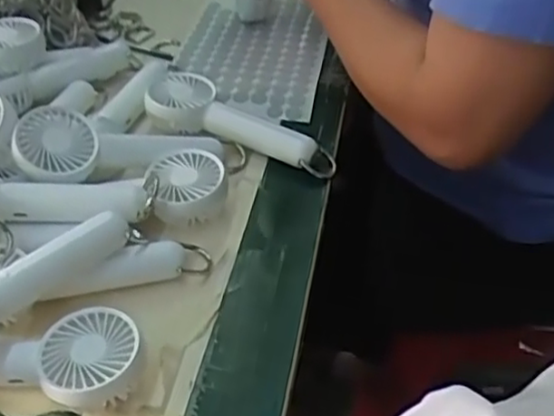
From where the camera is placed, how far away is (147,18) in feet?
2.242

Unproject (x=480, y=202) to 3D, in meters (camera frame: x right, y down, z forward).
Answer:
(0.180, -0.005, 0.605)

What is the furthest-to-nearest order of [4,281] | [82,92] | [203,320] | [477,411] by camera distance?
[82,92] → [203,320] → [4,281] → [477,411]

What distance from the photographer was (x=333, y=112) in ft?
1.860

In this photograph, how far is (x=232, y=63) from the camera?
61.0cm

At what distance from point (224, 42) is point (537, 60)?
308 millimetres

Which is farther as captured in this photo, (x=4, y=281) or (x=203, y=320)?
(x=203, y=320)

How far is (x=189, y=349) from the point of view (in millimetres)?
391

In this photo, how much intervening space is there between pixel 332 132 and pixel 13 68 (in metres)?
0.271

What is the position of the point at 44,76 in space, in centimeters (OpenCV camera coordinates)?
(-19.2, -10.9, 54.9)

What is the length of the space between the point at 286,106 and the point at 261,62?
66 millimetres

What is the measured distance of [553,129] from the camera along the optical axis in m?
0.543

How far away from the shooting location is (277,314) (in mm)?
413

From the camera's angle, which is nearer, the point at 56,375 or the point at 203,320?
the point at 56,375

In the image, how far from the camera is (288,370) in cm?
38.4

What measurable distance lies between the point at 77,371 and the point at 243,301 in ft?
0.376

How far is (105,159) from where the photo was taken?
0.470 meters

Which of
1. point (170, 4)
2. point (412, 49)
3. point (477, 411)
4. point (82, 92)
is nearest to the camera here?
point (477, 411)

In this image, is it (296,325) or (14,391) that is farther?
(296,325)

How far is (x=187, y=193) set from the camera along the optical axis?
17.74 inches

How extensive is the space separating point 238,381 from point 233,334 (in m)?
0.033

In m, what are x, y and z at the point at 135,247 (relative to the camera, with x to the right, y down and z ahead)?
(-0.089, 0.025, 0.420)
